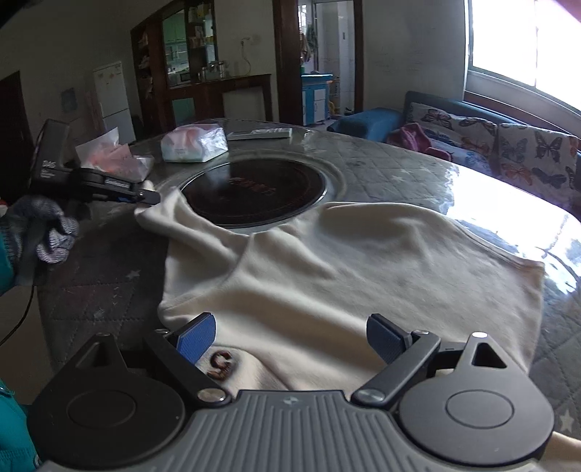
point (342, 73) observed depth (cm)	362
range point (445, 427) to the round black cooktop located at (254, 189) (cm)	40
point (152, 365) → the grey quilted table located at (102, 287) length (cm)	24
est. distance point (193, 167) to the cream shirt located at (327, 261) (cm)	38
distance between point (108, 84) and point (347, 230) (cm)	447
